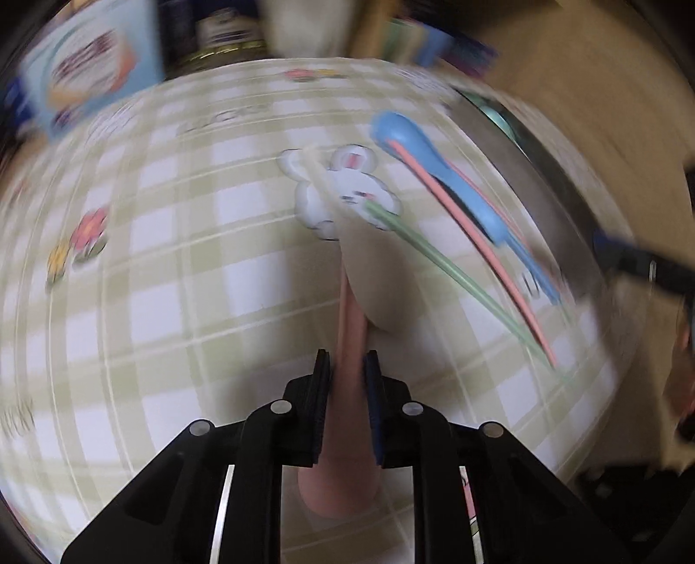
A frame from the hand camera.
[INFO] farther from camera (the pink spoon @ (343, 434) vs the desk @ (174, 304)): desk
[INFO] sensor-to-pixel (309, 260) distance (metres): 0.154
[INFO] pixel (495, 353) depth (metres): 0.151
